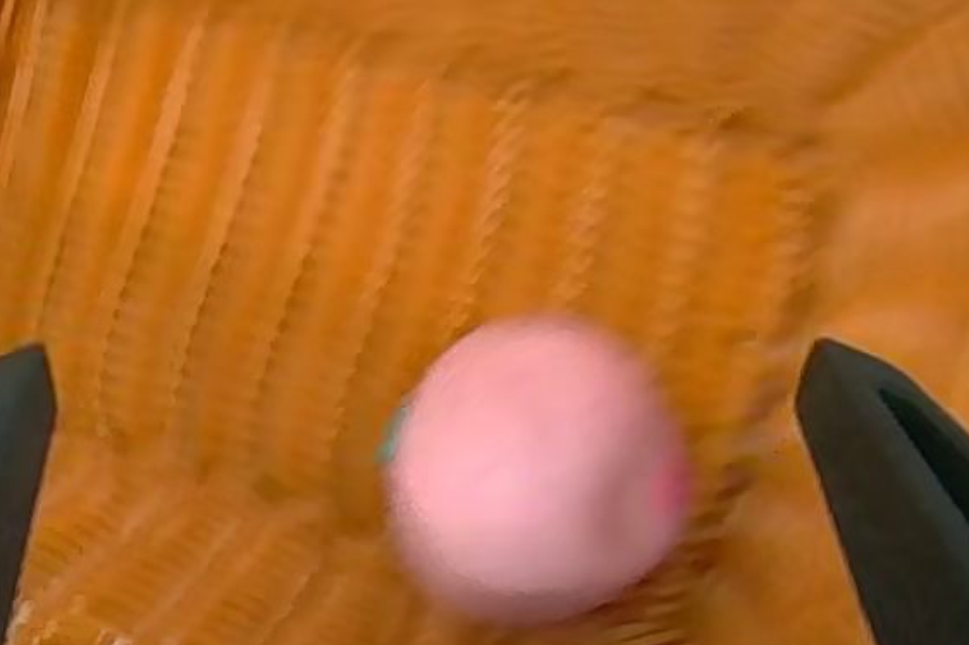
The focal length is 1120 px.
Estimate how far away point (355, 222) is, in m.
0.32
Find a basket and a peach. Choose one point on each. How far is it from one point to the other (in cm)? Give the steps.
Basket: pixel (183, 231), depth ≈ 33.3 cm
Peach: pixel (534, 466), depth ≈ 23.8 cm
Offset across the image ≈ 11.0 cm
Depth offset = 33.3 - 23.8 = 9.5 cm
Straight-line distance = sqrt(offset across the image^2 + depth offset^2) = sqrt(11.0^2 + 9.5^2) = 14.5 cm
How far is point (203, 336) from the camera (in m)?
0.33
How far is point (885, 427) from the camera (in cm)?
11.6
